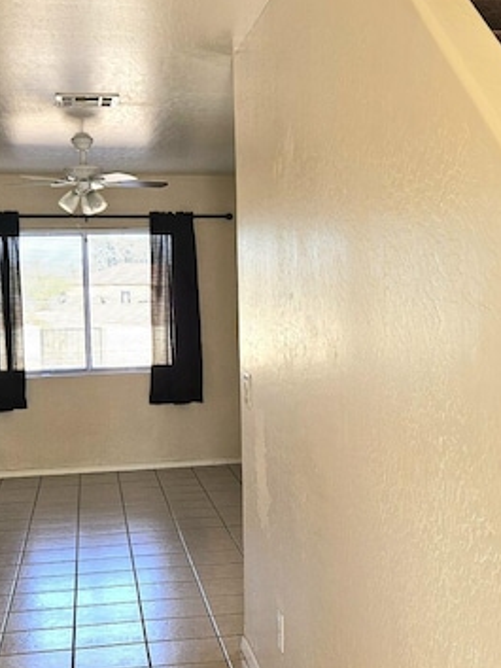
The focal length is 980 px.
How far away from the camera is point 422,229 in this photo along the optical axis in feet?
5.75

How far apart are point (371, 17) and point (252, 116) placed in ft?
4.84

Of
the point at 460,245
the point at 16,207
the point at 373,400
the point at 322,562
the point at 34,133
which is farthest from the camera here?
the point at 16,207

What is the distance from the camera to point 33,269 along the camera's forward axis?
7991 millimetres

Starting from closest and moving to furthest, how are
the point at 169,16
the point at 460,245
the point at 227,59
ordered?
the point at 460,245 → the point at 169,16 → the point at 227,59

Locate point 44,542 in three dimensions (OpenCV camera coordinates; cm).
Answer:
(-123, 125, 599)

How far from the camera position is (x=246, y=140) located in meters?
3.58

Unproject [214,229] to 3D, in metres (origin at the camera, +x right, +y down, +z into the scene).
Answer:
(-0.29, -0.86, 8.17)

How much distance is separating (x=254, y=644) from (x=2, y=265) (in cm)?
481

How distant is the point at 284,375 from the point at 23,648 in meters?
1.98

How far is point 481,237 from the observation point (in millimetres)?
1490

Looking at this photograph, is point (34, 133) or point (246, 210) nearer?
point (246, 210)

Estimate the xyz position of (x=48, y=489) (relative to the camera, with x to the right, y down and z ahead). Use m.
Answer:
(-1.52, 1.17, 7.54)

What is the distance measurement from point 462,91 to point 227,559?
423 cm

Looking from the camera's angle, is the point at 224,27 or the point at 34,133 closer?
the point at 224,27

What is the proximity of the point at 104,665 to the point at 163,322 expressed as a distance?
430 cm

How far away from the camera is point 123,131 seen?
5.77 meters

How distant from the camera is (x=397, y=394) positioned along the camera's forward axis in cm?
194

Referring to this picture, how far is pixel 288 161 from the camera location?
2.88 meters

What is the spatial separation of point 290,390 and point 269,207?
619 millimetres

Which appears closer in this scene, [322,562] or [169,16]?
[322,562]

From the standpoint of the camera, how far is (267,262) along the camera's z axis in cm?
329

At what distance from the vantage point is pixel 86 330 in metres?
8.10
